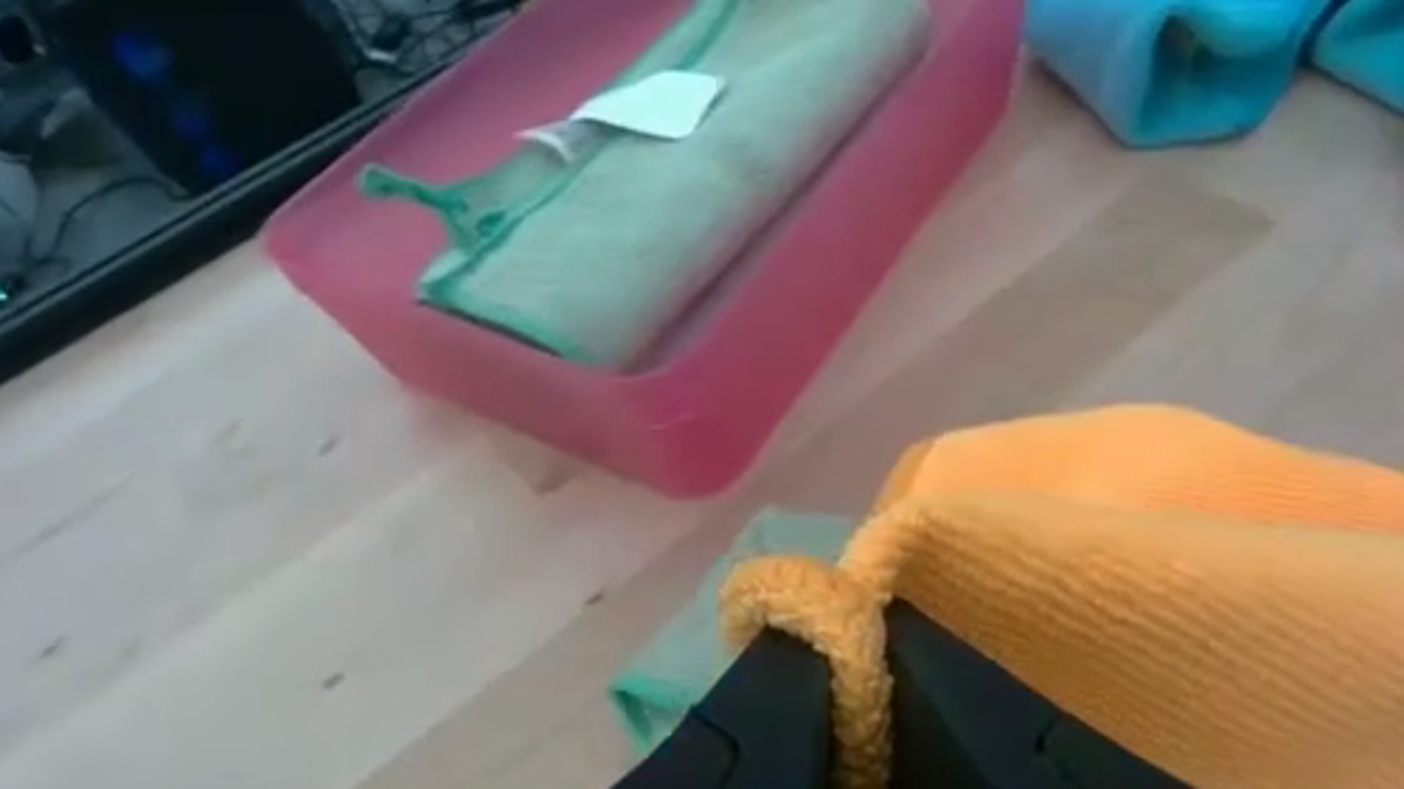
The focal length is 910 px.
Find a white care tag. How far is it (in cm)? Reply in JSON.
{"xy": [658, 108], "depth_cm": 32.6}
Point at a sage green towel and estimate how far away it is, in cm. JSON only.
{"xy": [596, 234], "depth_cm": 28.7}
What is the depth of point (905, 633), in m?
0.094
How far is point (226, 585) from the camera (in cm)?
31.2
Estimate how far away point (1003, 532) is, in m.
0.113
